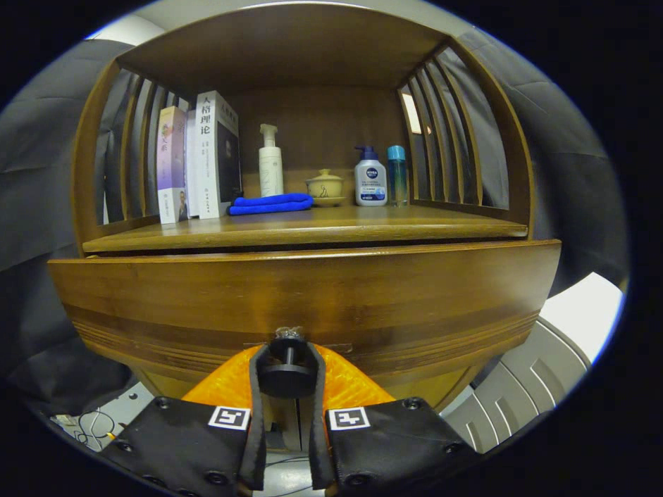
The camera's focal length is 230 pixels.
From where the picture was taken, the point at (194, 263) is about 5.0 inches away.
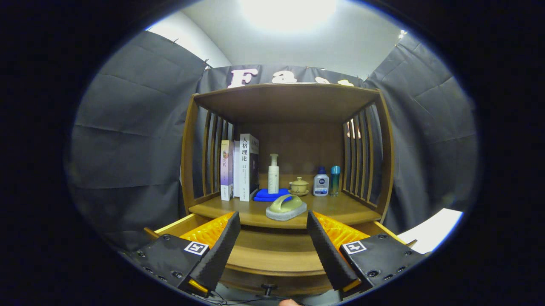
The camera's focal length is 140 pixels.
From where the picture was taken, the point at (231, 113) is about 19.6 inches away.
